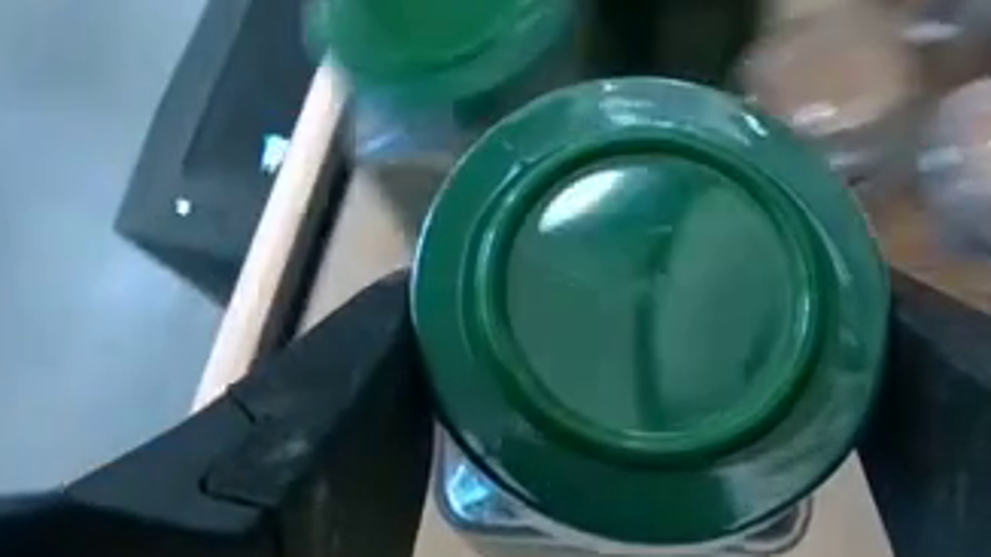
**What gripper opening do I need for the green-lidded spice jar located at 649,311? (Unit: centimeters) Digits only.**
4.2

